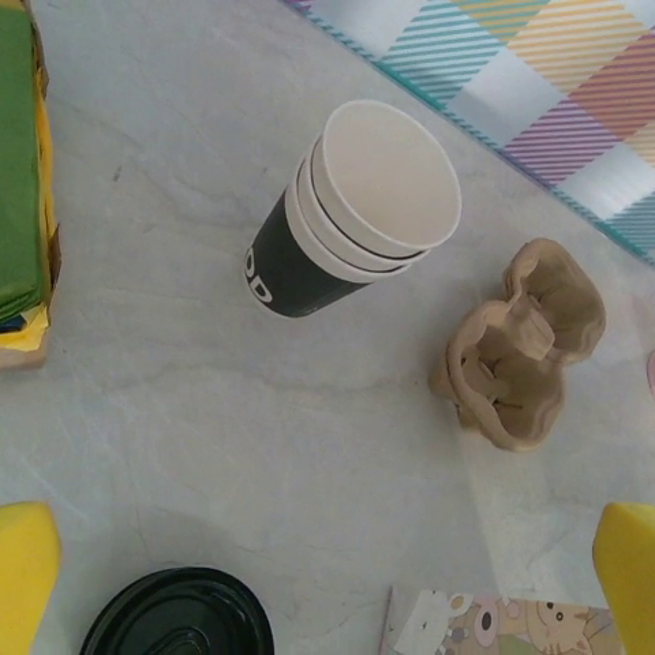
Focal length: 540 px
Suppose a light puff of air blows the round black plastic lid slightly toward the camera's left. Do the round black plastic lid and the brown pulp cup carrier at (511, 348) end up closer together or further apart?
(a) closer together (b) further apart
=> b
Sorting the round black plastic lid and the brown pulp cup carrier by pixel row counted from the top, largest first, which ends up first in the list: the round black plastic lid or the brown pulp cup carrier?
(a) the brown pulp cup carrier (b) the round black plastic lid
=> b
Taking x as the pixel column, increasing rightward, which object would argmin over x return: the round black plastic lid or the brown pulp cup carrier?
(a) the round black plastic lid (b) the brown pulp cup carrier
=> a
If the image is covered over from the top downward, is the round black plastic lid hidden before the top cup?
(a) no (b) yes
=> a
